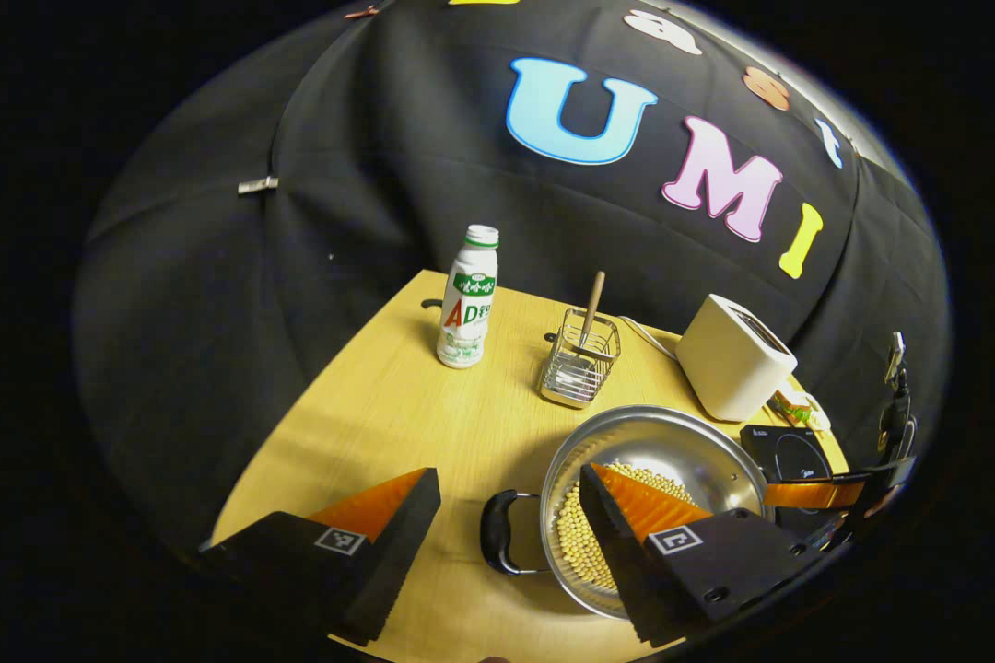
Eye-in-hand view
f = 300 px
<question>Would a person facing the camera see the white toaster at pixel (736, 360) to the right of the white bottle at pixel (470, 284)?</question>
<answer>No.</answer>
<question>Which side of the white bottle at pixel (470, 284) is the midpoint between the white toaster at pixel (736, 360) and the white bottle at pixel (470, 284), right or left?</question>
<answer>Right.</answer>
